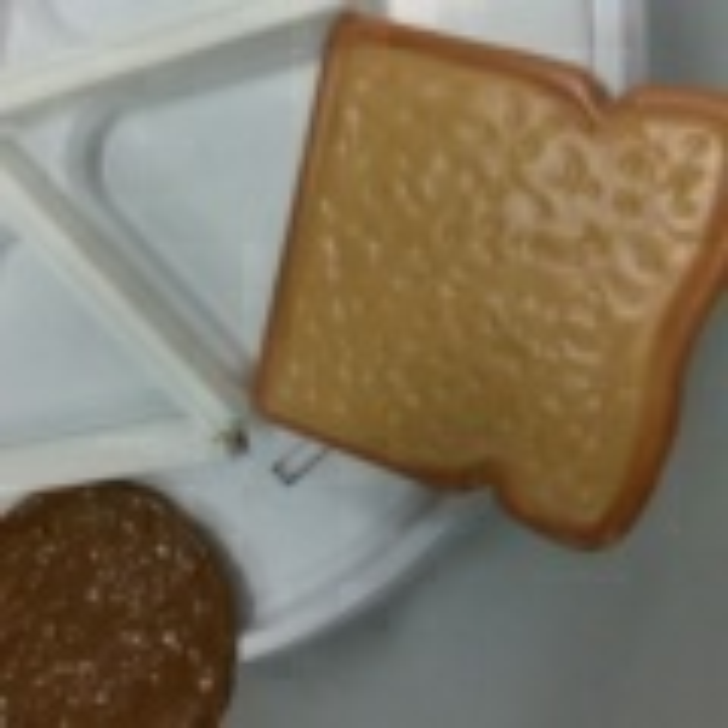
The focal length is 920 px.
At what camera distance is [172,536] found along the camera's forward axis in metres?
0.214

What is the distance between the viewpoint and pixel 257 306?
20.0 cm

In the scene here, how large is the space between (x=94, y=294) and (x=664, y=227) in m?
0.111

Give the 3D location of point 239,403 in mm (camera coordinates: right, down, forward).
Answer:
(-32, 2, 192)

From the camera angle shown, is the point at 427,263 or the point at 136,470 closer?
the point at 427,263

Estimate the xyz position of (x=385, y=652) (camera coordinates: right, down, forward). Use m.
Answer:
(-0.003, 0.085, 0.302)

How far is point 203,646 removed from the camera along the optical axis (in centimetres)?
21.3

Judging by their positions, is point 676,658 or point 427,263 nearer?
point 427,263

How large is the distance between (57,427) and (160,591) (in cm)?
4.6

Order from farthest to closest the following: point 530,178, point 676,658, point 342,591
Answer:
1. point 676,658
2. point 342,591
3. point 530,178

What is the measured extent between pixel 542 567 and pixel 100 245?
0.166m

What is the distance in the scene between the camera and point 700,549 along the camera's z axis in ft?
0.887

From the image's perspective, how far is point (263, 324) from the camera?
20.0 cm

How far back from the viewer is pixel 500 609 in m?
0.291

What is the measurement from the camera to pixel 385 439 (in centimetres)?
18.2

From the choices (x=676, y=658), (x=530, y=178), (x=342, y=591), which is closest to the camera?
(x=530, y=178)

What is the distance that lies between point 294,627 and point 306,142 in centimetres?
10.7

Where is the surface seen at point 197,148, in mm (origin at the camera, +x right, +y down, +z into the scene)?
(-42, -52, 196)

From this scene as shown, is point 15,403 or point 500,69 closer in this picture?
point 500,69

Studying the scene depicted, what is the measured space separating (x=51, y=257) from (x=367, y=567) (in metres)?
0.093

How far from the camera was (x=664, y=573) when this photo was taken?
0.275 meters

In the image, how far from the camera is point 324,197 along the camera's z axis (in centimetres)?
17.9

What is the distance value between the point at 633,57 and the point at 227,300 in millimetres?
96
